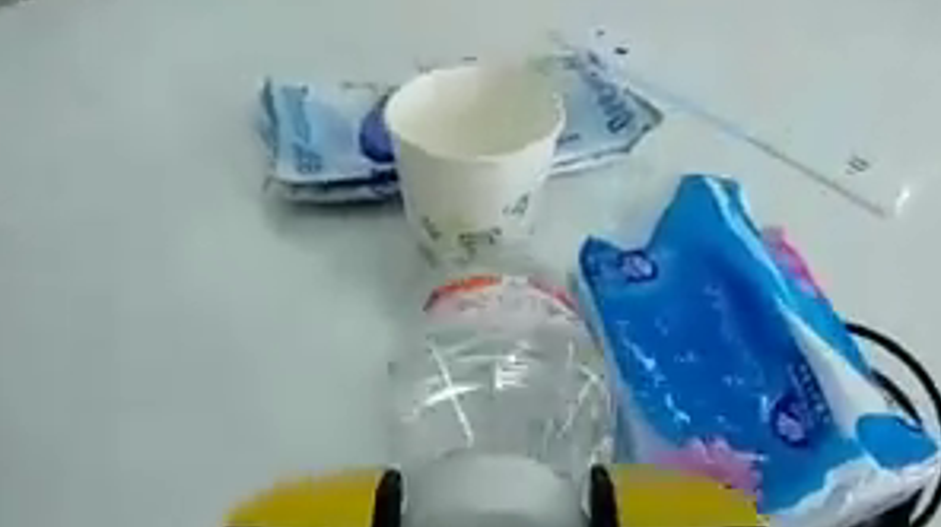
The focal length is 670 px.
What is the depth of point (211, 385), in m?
0.259
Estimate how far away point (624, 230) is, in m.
0.350
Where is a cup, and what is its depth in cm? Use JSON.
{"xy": [478, 125], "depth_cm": 30.2}
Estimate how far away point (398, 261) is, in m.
0.327
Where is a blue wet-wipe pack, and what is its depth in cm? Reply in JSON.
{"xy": [748, 388], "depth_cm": 20.0}
